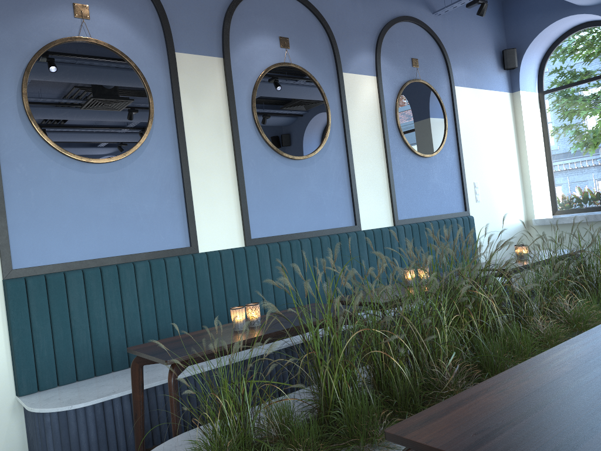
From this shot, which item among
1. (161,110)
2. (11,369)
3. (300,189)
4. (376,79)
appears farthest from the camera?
(376,79)

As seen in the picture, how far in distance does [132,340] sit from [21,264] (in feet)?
2.79

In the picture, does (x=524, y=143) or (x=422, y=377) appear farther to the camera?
(x=524, y=143)

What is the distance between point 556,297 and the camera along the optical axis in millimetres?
3049

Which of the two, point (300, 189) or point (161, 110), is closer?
point (161, 110)

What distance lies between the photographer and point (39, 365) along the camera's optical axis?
10.3 feet

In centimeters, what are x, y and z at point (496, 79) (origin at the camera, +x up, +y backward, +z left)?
(187, -667, -251)

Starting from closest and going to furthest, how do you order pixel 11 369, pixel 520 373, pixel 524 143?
pixel 520 373 → pixel 11 369 → pixel 524 143

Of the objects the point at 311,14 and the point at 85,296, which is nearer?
the point at 85,296

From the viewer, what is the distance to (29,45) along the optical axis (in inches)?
131

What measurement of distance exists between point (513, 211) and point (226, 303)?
4.35 meters

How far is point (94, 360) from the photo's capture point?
11.0ft

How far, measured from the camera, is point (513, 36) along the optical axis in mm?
6800

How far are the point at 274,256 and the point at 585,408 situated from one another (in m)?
3.17

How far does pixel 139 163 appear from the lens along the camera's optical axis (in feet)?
12.2

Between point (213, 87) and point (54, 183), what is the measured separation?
1.44m

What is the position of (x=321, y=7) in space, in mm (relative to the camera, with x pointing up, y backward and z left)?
(2053, -4900, -202)

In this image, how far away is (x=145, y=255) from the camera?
3.66m

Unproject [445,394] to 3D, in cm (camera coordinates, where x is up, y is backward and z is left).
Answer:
(-68, -208, -58)

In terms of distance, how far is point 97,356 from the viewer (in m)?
3.36

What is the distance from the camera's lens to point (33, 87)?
3305mm

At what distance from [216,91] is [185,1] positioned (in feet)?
2.34

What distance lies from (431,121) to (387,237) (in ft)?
5.11
